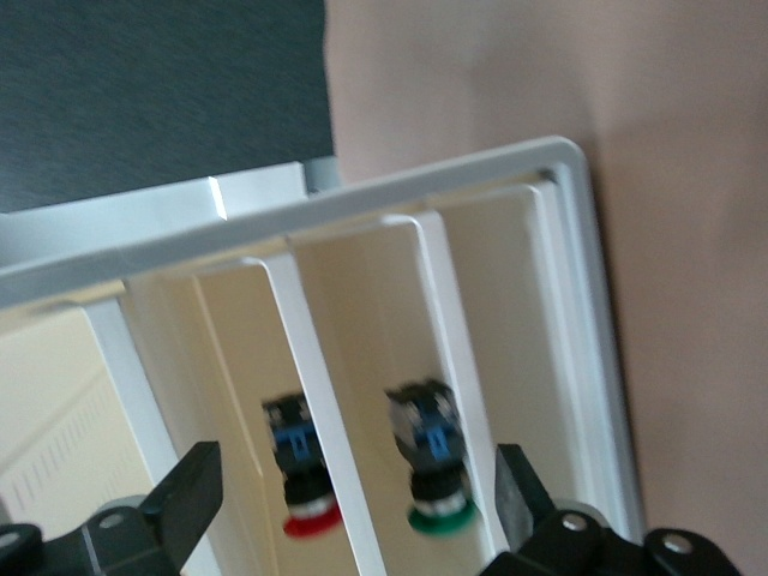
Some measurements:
sideways move to the red-capped button at (310,462):
left: 3.1 cm
forward reach from the fingertips to the red-capped button at (310,462):
7.8 cm
